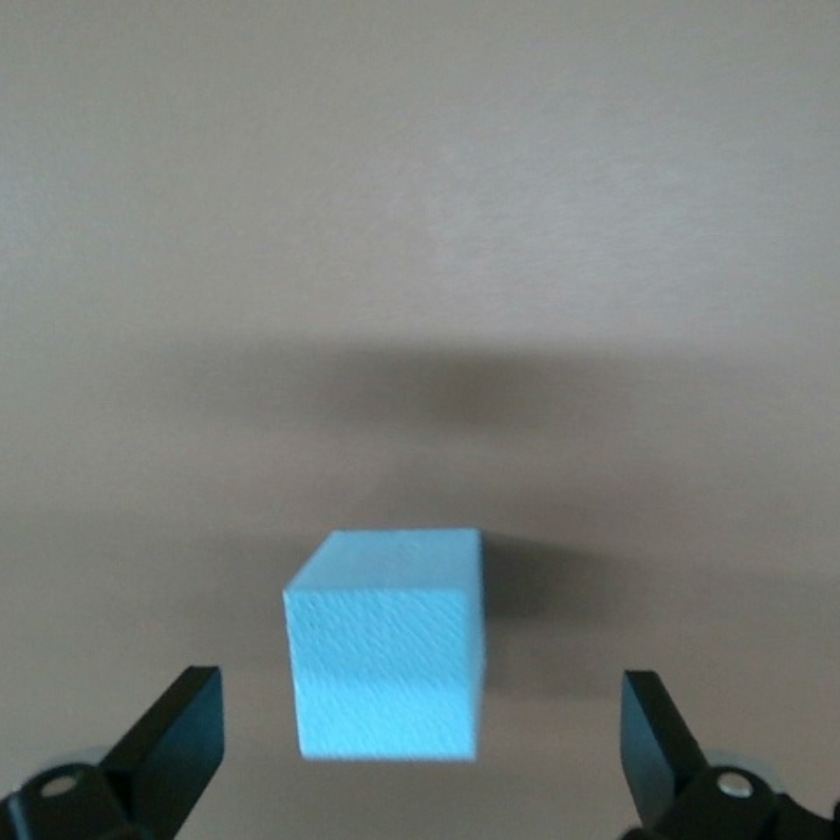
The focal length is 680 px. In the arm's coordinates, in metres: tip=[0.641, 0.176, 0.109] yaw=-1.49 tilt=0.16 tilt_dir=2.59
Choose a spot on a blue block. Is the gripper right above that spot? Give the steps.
Blue block: pixel (385, 630)
Going straight down, the gripper lands at: (453, 575)
Error right in the picture: about -0.021 m
Error up in the picture: about -0.016 m
Picture right, in the arm's axes = (cos(yaw), sin(yaw)) = (cos(-1.49), sin(-1.49)) = (0.081, -0.997)
Picture up, in the arm's axes = (-sin(yaw), cos(yaw)) = (0.997, 0.081)
Move = error right * picture right + error up * picture up = -0.021 * (0.081, -0.997) + (-0.016) * (0.997, 0.081) = (-0.018, 0.020) m
Target = tip + move = (0.641, 0.176) + (-0.018, 0.020) = (0.623, 0.196) m
Length of the move = sqrt((-0.018)^2 + 0.020^2) = 0.027 m
Lined up (within 0.02 m)? 0.027 >= 0.02, so no
